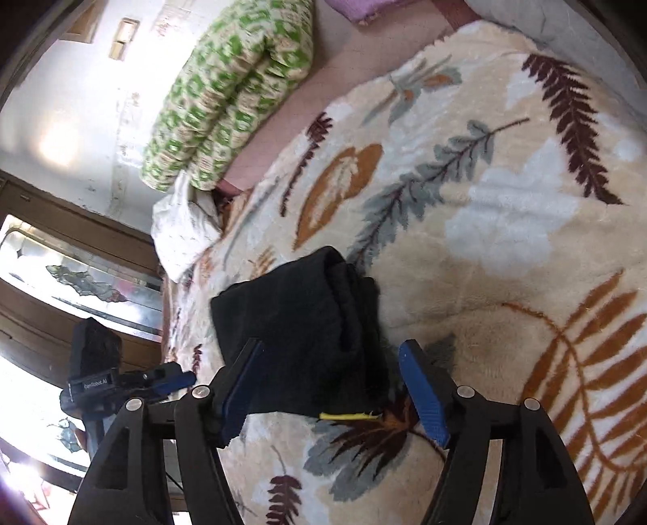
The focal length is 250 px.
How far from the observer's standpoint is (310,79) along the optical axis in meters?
0.343

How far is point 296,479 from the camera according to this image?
18.8 centimetres

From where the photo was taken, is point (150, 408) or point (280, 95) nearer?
point (150, 408)

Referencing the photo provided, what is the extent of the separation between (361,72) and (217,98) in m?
0.246

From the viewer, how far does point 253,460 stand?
24.4 cm

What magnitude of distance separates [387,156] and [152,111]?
0.922 meters

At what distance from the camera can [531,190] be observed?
0.403 ft

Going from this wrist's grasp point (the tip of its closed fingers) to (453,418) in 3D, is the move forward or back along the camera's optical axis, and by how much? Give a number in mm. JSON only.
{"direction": "back", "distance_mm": 65}

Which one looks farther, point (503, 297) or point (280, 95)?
point (280, 95)

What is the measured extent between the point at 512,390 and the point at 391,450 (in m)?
0.093

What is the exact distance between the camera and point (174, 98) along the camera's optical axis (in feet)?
0.938

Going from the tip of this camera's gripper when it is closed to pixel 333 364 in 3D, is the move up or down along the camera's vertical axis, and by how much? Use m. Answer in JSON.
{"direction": "down", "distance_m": 0.024}

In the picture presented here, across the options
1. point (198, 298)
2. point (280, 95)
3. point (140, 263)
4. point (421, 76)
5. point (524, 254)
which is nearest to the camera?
point (524, 254)

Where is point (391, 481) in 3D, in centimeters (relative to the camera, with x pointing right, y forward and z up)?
(4.3, 12.8, -14.4)

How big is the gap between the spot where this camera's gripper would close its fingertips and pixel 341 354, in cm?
4.0

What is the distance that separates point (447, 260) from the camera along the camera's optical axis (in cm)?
16.4

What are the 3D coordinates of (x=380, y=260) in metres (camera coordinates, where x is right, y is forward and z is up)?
(0.044, 0.215, 0.015)

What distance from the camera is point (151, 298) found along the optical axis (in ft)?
3.700

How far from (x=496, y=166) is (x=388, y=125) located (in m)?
0.165

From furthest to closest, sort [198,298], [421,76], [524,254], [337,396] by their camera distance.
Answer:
1. [198,298]
2. [421,76]
3. [337,396]
4. [524,254]

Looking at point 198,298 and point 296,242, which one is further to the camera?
point 198,298

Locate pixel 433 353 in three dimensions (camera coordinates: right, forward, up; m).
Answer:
(0.068, 0.150, -0.050)

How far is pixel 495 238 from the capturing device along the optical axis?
0.455ft

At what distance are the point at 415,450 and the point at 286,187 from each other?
0.418m

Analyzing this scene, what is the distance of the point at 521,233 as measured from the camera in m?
0.124

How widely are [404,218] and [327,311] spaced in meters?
0.103

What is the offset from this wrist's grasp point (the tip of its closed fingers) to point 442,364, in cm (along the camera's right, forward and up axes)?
(7.1, 1.4, -1.9)
